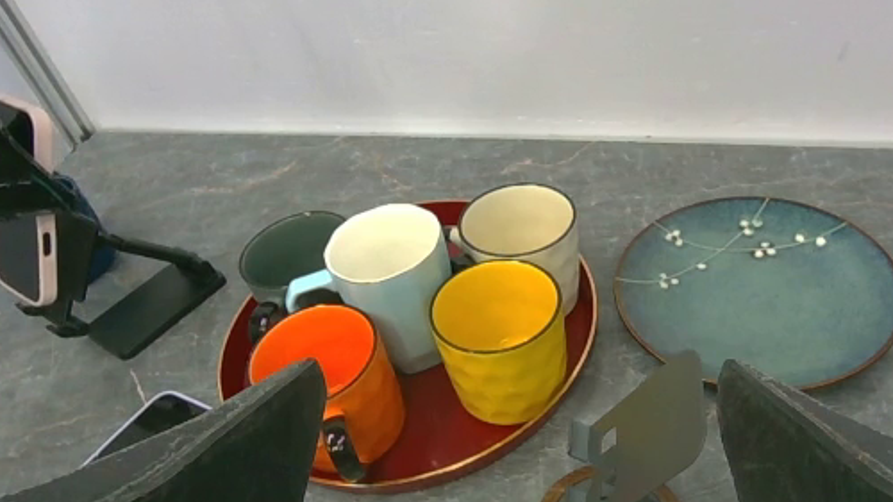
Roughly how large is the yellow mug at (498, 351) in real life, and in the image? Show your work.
True size ≈ 11.2 cm
Opposite edges: (498, 261), (498, 424)
Size in pixels = 424 − 261 = 163 px
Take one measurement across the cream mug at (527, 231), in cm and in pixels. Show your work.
True size ≈ 9.4 cm
Opposite edges: (475, 200), (578, 261)
Size in pixels = √((578 − 475)² + (261 − 200)²) = 120 px
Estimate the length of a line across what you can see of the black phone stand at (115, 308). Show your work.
True size ≈ 10.1 cm
Opposite edges: (102, 346), (140, 242)
Size in pixels = √((140 − 102)² + (346 − 242)²) = 111 px
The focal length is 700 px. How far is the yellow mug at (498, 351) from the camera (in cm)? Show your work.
Distance from the camera = focal length × true size ÷ size in pixels = 700 × 11.2 ÷ 163 = 48.1 cm
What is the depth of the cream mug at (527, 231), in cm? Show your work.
Distance from the camera = focal length × true size ÷ size in pixels = 700 × 9.4 ÷ 120 = 54.8 cm
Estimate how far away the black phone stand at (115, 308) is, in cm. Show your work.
Distance from the camera = focal length × true size ÷ size in pixels = 700 × 10.1 ÷ 111 = 63.7 cm
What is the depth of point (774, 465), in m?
0.116
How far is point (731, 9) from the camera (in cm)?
65.9
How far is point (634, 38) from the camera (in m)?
0.700
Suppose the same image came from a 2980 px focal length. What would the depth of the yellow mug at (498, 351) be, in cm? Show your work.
Distance from the camera = focal length × true size ÷ size in pixels = 2980 × 11.2 ÷ 163 = 204.8 cm
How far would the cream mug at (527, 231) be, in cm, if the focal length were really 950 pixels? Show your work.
Distance from the camera = focal length × true size ÷ size in pixels = 950 × 9.4 ÷ 120 = 74.4 cm
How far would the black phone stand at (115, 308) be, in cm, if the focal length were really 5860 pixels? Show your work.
Distance from the camera = focal length × true size ÷ size in pixels = 5860 × 10.1 ÷ 111 = 533.2 cm
